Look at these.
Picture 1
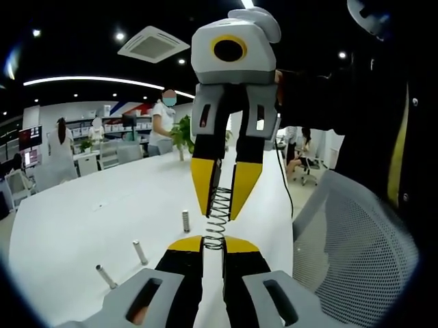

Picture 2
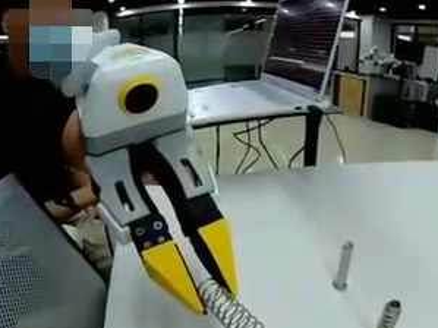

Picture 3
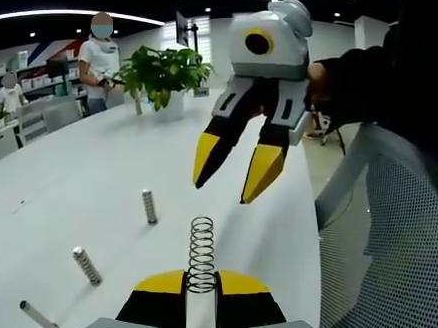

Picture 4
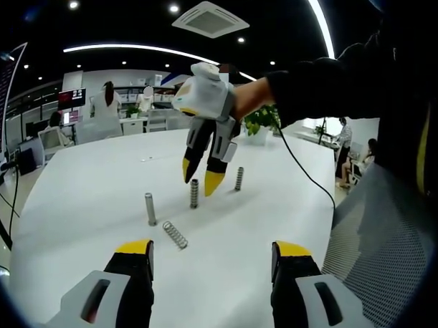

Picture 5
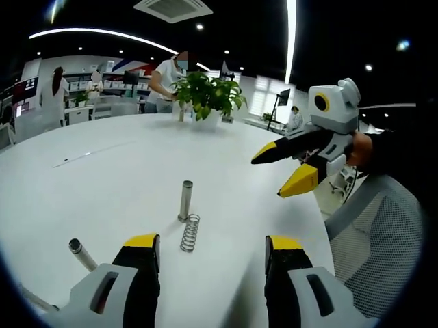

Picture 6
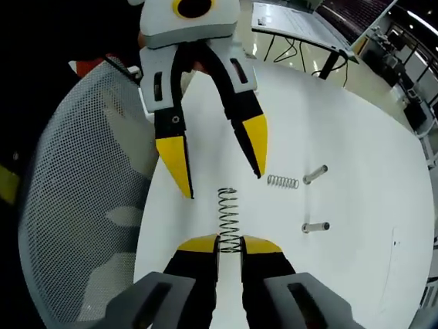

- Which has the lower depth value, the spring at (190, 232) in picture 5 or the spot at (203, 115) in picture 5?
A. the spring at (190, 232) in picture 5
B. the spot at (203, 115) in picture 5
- A.
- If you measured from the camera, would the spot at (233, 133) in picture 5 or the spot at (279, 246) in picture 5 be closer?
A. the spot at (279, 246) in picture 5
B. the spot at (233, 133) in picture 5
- A.
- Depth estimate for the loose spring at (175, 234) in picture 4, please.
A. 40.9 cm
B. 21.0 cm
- B.
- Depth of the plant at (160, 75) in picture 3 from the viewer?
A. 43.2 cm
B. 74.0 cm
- B.
